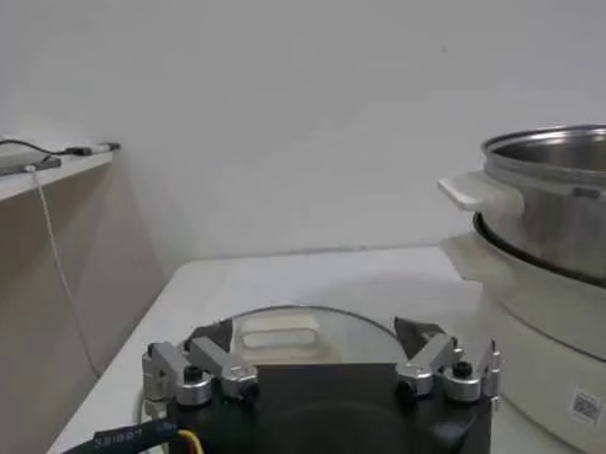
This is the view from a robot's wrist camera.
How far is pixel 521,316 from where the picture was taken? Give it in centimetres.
About 32.4 centimetres from the camera.

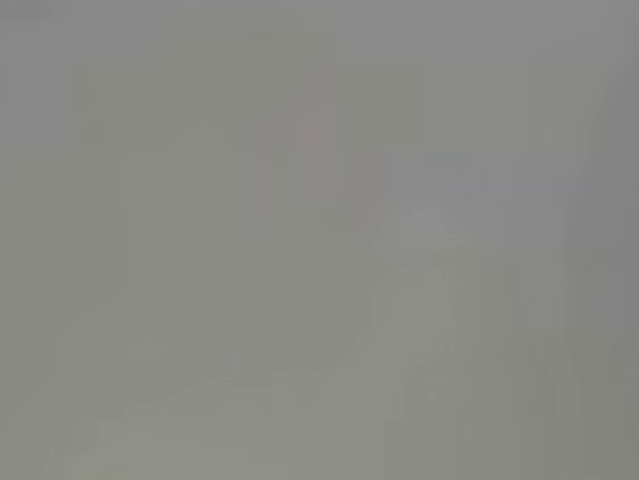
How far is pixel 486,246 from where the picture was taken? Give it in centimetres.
About 61.8 centimetres from the camera.

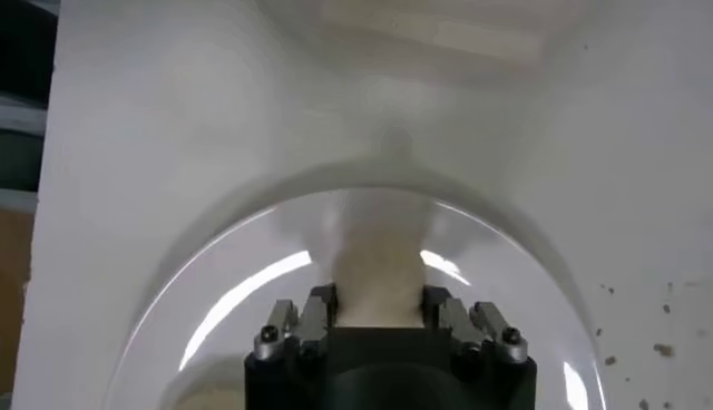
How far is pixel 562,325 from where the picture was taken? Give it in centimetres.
About 23.7 centimetres from the camera.

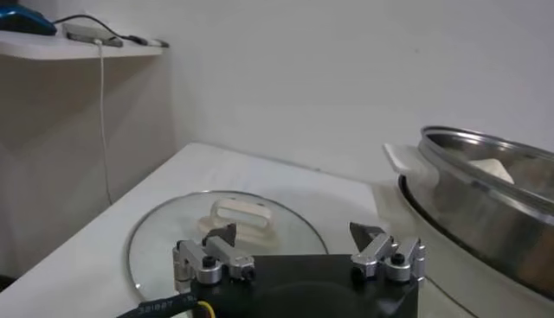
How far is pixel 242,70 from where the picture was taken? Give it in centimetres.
About 65.5 centimetres from the camera.

